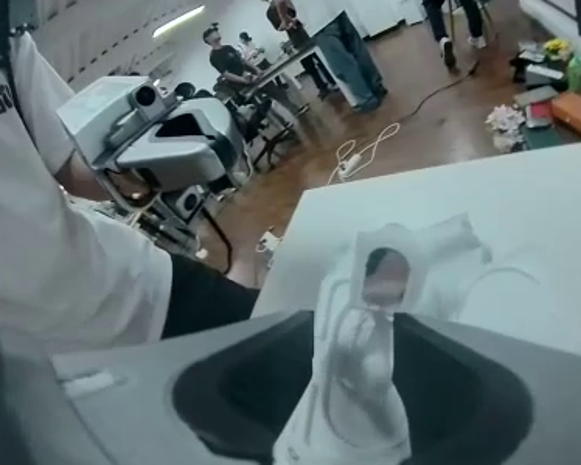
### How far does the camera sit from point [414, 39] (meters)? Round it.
About 2.20 meters from the camera.

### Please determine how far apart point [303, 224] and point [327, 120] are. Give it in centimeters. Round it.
Somewhere around 244 centimeters.

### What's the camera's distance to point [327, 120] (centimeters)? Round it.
Depth: 241 centimeters.

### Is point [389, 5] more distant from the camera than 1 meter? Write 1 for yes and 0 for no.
1

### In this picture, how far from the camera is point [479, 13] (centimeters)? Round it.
Around 108 centimeters.

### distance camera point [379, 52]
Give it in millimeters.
Approximately 2622 millimeters.

